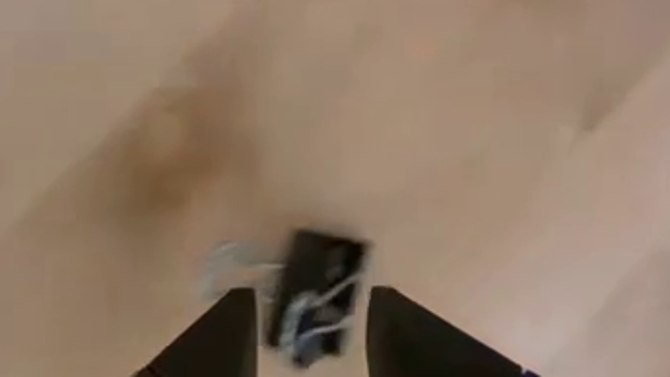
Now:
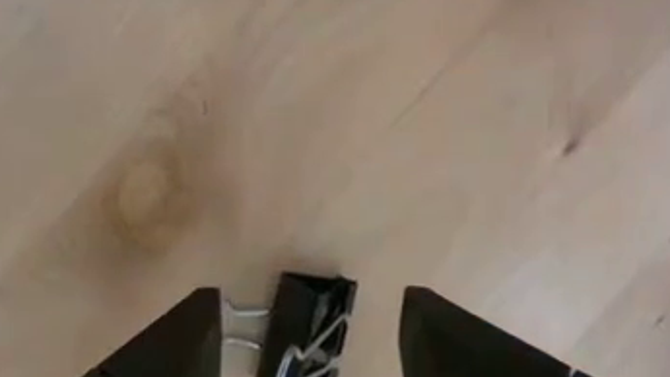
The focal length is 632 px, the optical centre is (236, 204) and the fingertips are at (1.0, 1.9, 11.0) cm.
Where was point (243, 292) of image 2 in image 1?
[259, 246]
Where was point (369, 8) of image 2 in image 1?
out of view
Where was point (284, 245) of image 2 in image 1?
[298, 203]
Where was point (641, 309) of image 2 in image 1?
[651, 298]
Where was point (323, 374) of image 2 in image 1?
[334, 330]
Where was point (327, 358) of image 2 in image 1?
[338, 316]
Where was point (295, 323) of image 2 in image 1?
[308, 278]
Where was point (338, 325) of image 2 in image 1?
[350, 284]
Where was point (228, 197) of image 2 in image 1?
[246, 151]
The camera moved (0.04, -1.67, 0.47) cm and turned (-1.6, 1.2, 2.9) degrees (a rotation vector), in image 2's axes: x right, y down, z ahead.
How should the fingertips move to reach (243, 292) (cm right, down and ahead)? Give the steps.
Same point in image 1: (259, 246)
Lens distortion: small
Corrected for the turn = (259, 246) rotated by (1.6, -1.2, -2.9) degrees = (247, 227)
Shift in y = 227 - 292 = -65 px
Pixels from centre = 227 - 204 = 23 px
Depth = (focal length · move down - pixels from centre · move ahead) / shift = (632 · (-1.67) - 23 · 0.47) / (-65) = (-1055.44 - 10.81) / (-65) = -1066.25 / (-65) = 16.4 cm
Right of the camera = (x - centre x) · depth / focal length = (243 - 236) · 16.4 / 632 = 0.2 cm
Down from the camera = (y - centre y) · depth / focal length = (292 - 204) · 16.4 / 632 = 2.3 cm
Offset = (right, down, depth) - fingertips = (0.2, 2.3, 16.4) - (1.0, 1.9, 11.0) = (-0.8, 0.4, 5.4) cm
Is that point where the fingertips would close? no
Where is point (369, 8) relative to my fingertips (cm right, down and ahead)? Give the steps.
Same point in image 1: out of view, so can't triangulate
Depth by eye ≈ 16.1 cm
Right of the camera = (x - centre x) · depth / focal length = (369 - 236) · 16.1 / 632 = 3.4 cm
Down from the camera = (y - centre y) · depth / focal length = (8 - 204) · 16.1 / 632 = -5.0 cm
Offset = (right, down, depth) - fingertips = (3.4, -5.0, 16.1) - (1.0, 1.9, 11.0) = (2.4, -6.9, 5.1) cm
Is that point where the fingertips would close? no
